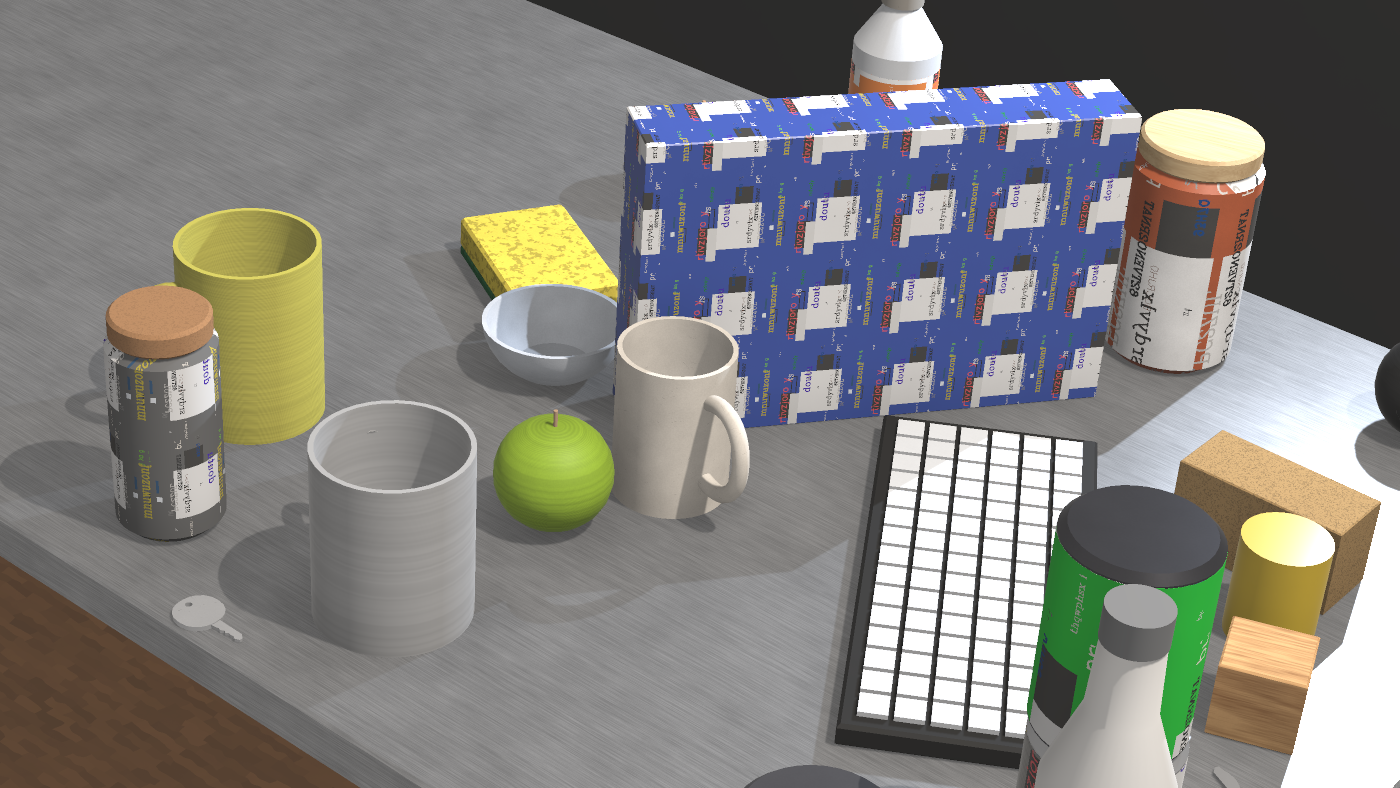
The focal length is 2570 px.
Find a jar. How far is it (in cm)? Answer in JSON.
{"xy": [165, 413], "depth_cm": 137.8}
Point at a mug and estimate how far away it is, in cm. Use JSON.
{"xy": [392, 540], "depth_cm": 131.5}
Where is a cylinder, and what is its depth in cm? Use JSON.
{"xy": [1280, 572], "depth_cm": 137.0}
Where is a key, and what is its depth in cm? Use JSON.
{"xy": [203, 615], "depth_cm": 137.1}
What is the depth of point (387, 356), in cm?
160.9
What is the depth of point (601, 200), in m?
1.800
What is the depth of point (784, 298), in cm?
151.9
